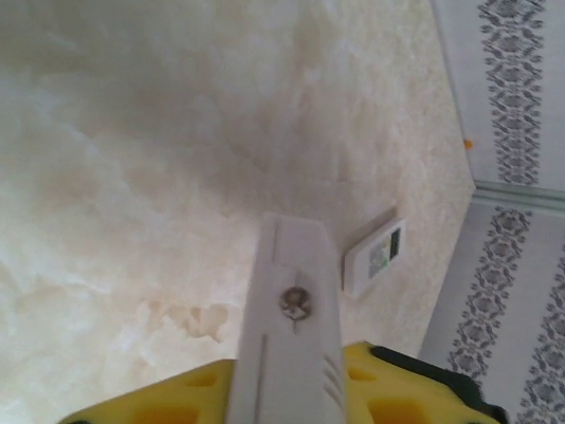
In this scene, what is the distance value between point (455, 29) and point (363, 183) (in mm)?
289

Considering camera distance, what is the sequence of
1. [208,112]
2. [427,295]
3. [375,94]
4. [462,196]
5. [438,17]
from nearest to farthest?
[208,112] < [375,94] < [438,17] < [427,295] < [462,196]

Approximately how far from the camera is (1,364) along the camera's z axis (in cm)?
18.3

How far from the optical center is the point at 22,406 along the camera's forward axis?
19.3 cm

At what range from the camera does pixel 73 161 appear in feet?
0.636

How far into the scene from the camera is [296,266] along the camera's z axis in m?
0.072

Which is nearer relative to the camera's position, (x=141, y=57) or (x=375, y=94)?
(x=141, y=57)

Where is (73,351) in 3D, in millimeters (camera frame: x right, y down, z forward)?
(-109, 73, 210)

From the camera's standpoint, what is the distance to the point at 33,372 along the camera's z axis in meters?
0.195

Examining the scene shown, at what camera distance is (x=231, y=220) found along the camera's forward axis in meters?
0.290

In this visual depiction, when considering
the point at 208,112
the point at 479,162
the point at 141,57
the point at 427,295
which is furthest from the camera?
the point at 479,162

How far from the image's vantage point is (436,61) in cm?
54.5

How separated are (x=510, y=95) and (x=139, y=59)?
61.1cm

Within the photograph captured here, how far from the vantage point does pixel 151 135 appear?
0.742 feet

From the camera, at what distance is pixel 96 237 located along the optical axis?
21.0 centimetres

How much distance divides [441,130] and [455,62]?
0.102 metres

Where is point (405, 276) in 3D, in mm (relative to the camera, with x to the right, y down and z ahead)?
(182, 96, 616)

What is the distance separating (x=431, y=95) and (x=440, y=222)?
23.8 centimetres

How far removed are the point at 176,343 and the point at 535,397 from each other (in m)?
0.717

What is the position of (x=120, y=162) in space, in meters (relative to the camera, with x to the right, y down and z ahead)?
(-0.084, -0.026, 0.213)

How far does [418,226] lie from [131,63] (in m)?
0.502

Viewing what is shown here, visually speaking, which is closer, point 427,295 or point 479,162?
point 427,295
